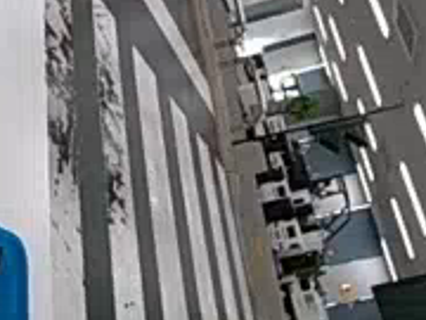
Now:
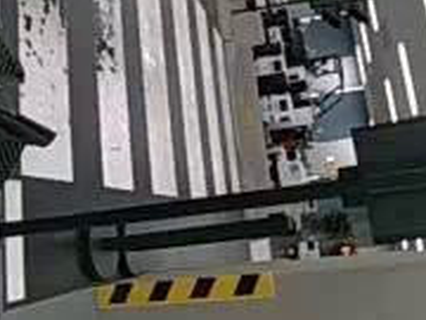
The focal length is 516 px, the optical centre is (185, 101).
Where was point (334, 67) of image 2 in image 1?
[338, 187]
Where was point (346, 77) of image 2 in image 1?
[351, 196]
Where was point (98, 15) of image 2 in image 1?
[108, 167]
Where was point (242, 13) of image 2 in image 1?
[243, 143]
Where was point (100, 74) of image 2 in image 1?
[112, 228]
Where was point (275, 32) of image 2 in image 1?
[276, 157]
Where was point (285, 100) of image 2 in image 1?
[292, 226]
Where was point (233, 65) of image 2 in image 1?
[238, 197]
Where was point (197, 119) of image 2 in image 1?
[207, 258]
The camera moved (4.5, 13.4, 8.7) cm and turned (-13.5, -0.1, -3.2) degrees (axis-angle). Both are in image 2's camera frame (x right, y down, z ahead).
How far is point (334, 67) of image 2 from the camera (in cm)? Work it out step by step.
Match in image 1: (338, 187)
Lens distortion: small
Without the rotation = (338, 187) rotated by (13.5, 0.1, 3.2) degrees = (335, 73)
Shift in y = 73 - 67 = 6 px, too small to triangulate
Depth ≈ 958.9 cm
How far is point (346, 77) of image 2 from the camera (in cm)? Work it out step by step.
Match in image 1: (351, 196)
Lens distortion: small
Without the rotation = (351, 196) rotated by (13.5, 0.1, 3.2) degrees = (347, 82)
Shift in y = 82 - 77 = 5 px, too small to triangulate
Depth ≈ 951.3 cm
